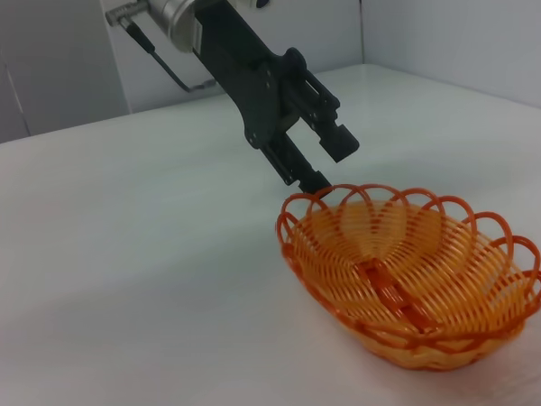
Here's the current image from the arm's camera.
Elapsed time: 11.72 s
Would pixel (22,109) be farther from the viewpoint than pixel (410,144)? (Y/N)
Y
Pixel (481,224) or pixel (114,82): which one is farther away from the camera?
pixel (114,82)
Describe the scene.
A black robot gripper reaches over a white surface toward an orange woven basket with a looped rim. A reddish-orange object or strip lies at the bottom of the basket. Plain pale walls or panels stand behind the surface.
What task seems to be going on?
Possibly grasping or moving a basket
Judging by depth only, is the basket at (412,270) nearer to the viewer than pixel (371,390)? (Y/N)
N
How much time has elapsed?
11.72 s
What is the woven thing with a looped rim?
A basket
